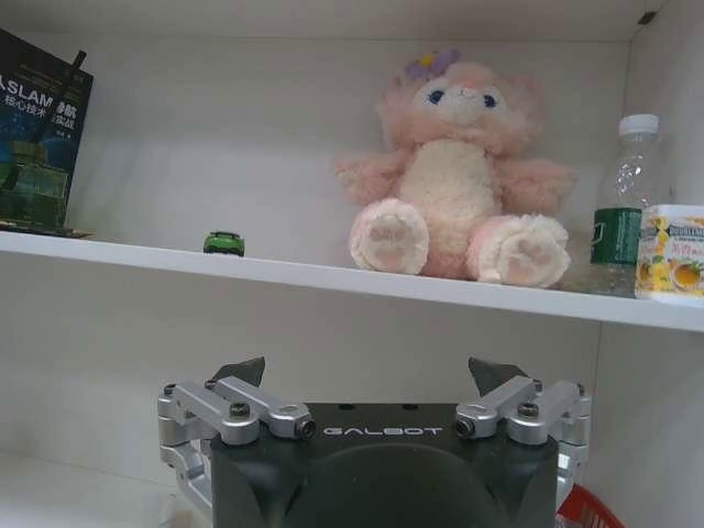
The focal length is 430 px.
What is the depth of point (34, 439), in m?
0.670
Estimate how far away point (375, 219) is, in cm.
35.9
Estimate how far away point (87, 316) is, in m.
0.660
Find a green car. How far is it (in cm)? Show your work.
Position in the image: (226, 242)
Edge pixels: (205, 241), (243, 244)
Size in the image = √((243 − 205)² + (244 − 241)²) = 38 px
Real size ≈ 3.6 cm
Depth = focal length × real size / size in the image = 430 × 3.6 / 38 = 40.7 cm
